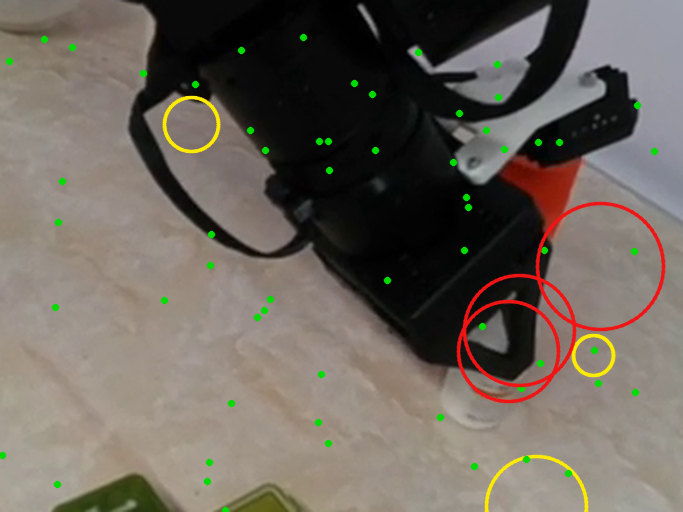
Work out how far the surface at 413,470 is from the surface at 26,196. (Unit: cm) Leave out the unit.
26.3
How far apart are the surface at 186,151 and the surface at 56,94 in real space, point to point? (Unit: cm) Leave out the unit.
10.4
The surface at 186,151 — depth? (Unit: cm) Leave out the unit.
57.1
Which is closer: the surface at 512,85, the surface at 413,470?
surface at 512,85
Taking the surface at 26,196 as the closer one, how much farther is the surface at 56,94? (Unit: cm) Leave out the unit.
8.6
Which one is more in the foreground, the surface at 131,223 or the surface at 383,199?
surface at 383,199
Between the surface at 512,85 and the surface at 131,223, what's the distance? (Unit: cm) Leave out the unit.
25.5
